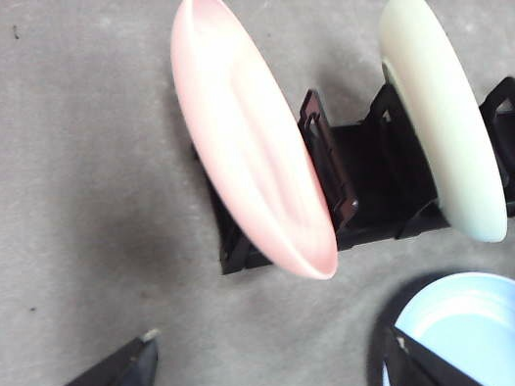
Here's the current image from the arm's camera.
If you counted objects on each side of the photo's vertical midline, which side's count, right or left, would include the black rack at (369, 162)?
[1] left
[2] right
[2]
With 12 o'clock as straight ahead, which is closer to the direction of the black rack at (369, 162) for a viewer in front of the camera looking back at it: 3 o'clock or 9 o'clock?
[1] 3 o'clock
[2] 9 o'clock
[2]
